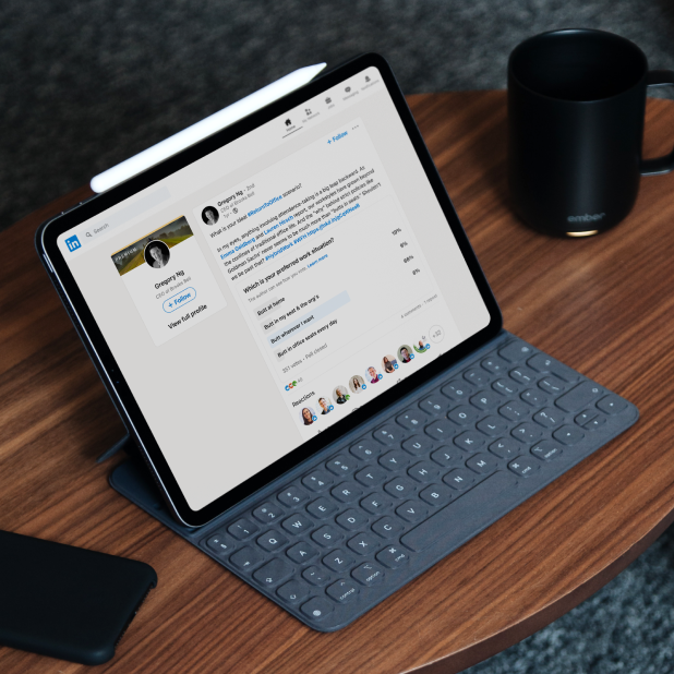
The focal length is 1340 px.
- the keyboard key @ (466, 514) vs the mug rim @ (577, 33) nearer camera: keyboard key
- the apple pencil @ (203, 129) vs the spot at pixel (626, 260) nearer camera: apple pencil @ (203, 129)
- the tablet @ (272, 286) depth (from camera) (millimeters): 725
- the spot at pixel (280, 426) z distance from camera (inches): 28.6
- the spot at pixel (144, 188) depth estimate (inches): 27.2
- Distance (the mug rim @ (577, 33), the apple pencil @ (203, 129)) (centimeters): 27.9
